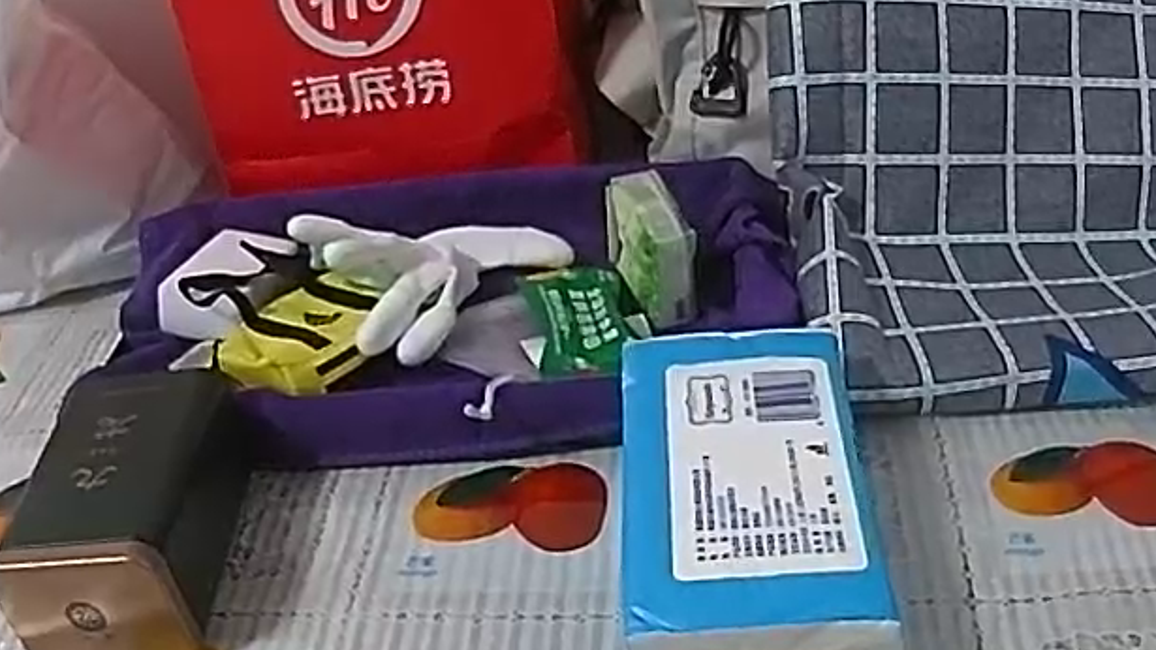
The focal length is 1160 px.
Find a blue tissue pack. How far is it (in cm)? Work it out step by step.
Pixel: (758, 605)
Edge pixels: (619, 535), (874, 521)
Apparent size = √((874 − 619)² + (535 − 521)²) = 255 px
Physical size ≈ 8.7 cm
Distance = focal length × physical size ÷ apparent size = 1160 × 8.7 ÷ 255 = 39.6 cm
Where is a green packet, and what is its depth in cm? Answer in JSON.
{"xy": [579, 309], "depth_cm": 57.4}
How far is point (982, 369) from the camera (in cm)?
50.1
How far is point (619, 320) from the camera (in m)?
0.555
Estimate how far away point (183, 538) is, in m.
0.424
